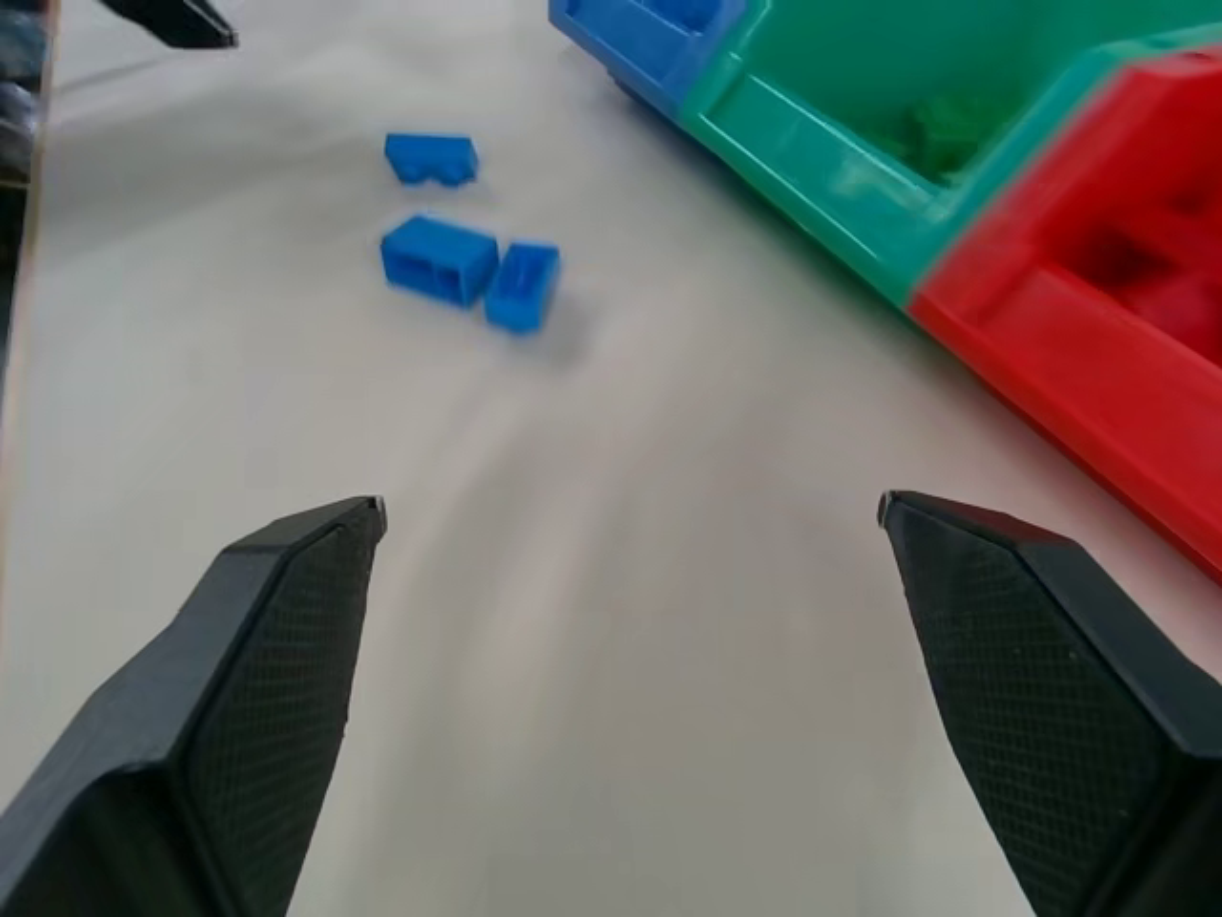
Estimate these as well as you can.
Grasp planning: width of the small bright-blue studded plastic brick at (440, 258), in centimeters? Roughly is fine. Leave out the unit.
2
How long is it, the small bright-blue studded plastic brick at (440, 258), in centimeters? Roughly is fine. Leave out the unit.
3
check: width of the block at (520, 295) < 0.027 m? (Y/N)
Y
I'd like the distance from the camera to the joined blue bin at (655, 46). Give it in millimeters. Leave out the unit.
273
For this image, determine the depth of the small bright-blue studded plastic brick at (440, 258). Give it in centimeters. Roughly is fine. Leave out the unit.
22
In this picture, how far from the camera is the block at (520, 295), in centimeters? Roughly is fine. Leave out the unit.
21
